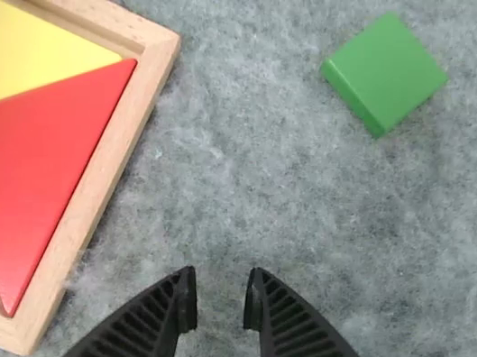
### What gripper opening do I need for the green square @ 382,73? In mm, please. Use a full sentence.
The real-world width of the green square @ 382,73 is close to 37 mm.

